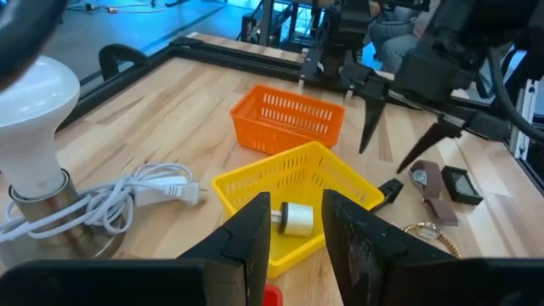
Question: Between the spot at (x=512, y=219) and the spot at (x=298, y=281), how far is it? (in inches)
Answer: 12.6 inches

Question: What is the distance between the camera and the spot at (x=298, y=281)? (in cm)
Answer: 26.9 centimetres

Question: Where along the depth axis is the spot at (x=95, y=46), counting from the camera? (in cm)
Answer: 269.6 centimetres

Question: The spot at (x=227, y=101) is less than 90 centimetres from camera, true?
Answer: Yes

